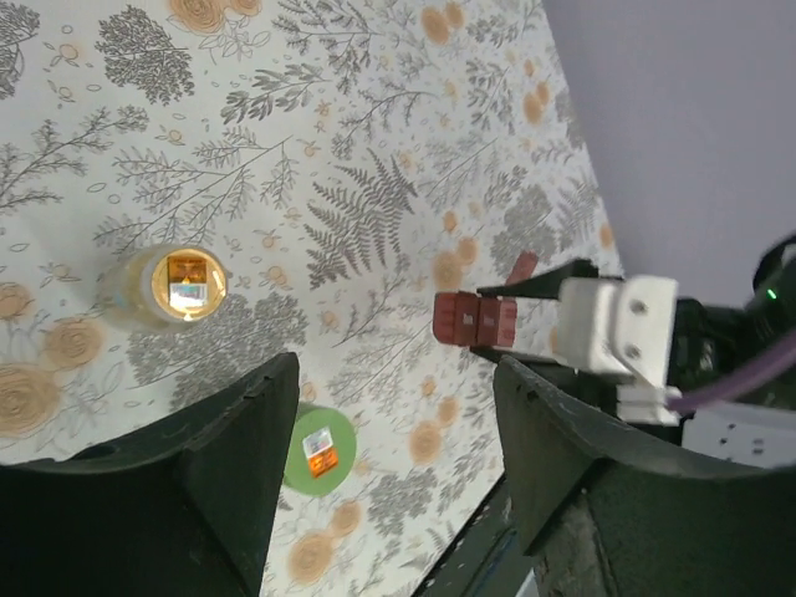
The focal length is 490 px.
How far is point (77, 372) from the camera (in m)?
0.29
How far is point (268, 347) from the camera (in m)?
0.37
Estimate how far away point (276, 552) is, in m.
0.37
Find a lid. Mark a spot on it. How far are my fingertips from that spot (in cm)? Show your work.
Where the fingertips would meet: pixel (393, 366), depth ≈ 14.9 cm
Lid: pixel (189, 279), depth ≈ 24.2 cm
Forward = object depth - fingertip depth = 24.2 - 14.9 = 9.3 cm
Right of the fingertips ≈ -10.4 cm
Down from the fingertips ≈ -3.1 cm
Total distance = √(forward² + right² + down²) = √(9.3² + (-10.4)² + (-3.1)²) = 14.3 cm
